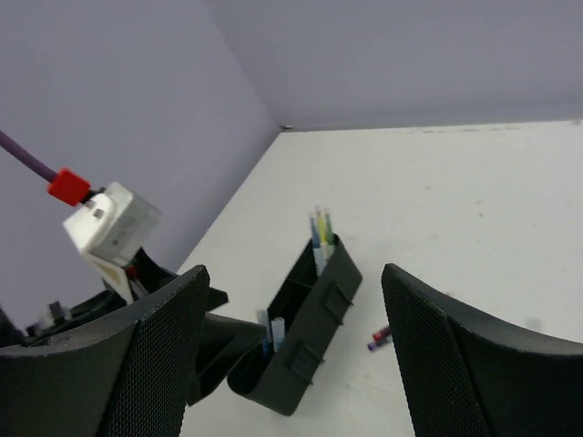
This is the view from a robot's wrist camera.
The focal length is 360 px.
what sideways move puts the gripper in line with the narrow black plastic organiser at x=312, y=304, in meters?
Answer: 0.019 meters right
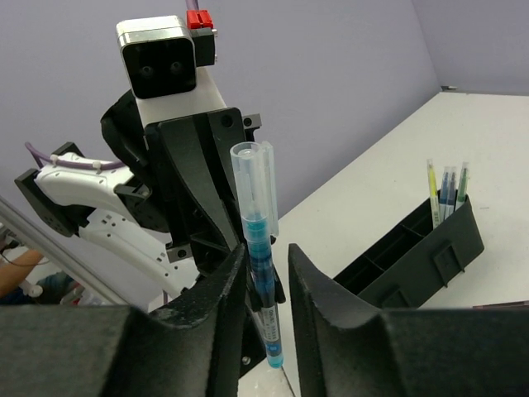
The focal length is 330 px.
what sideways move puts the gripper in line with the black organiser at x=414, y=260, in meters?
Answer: 0.186 meters right
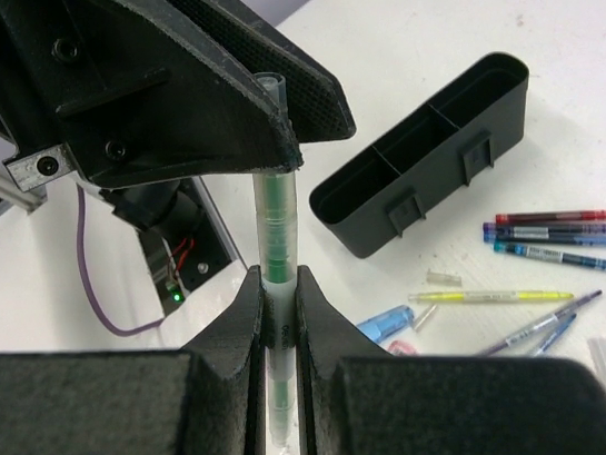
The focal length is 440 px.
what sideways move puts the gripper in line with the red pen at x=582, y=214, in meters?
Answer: 0.281 meters right
